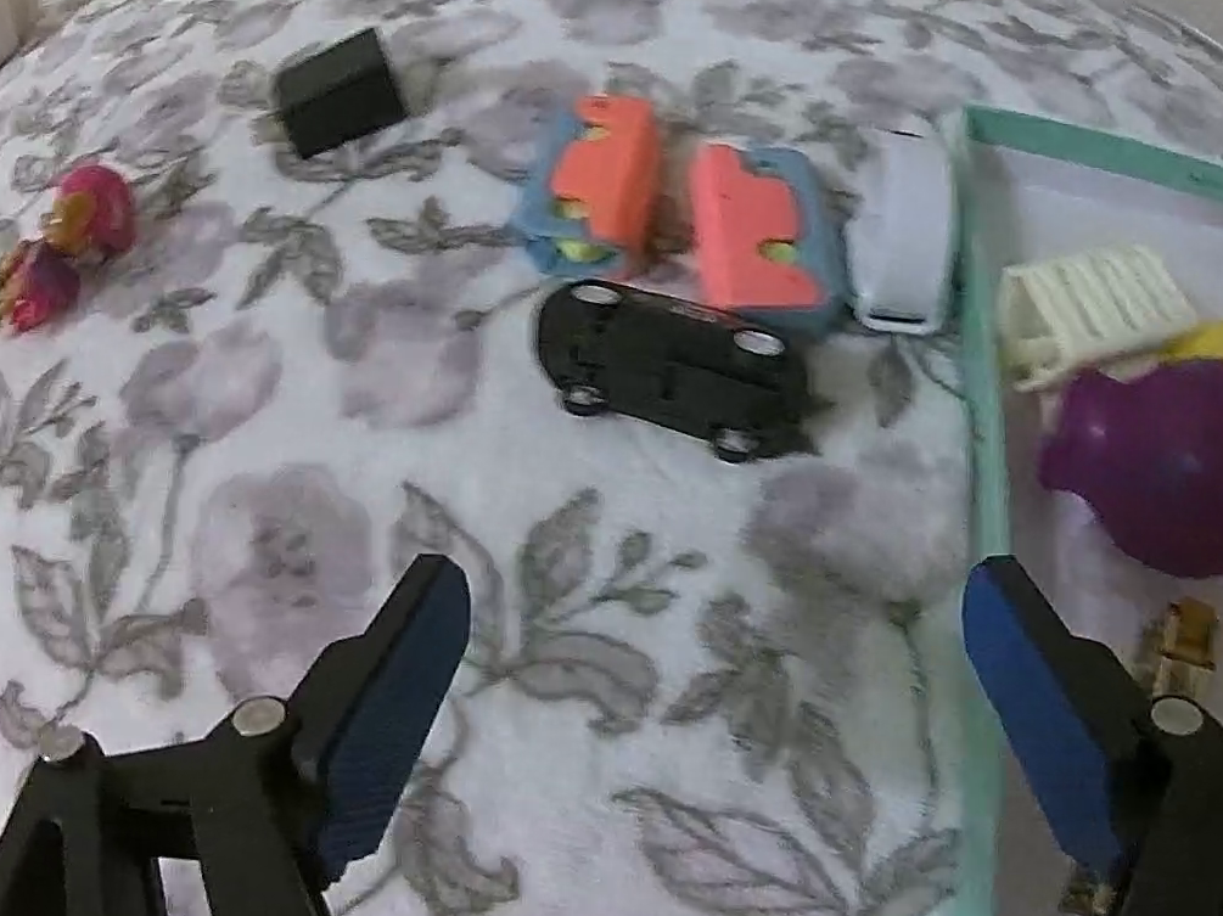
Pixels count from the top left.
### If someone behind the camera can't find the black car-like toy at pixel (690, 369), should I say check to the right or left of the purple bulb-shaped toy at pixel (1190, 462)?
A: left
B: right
A: left

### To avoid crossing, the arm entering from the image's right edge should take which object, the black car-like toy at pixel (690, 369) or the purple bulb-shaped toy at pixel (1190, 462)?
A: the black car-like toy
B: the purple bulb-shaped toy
B: the purple bulb-shaped toy

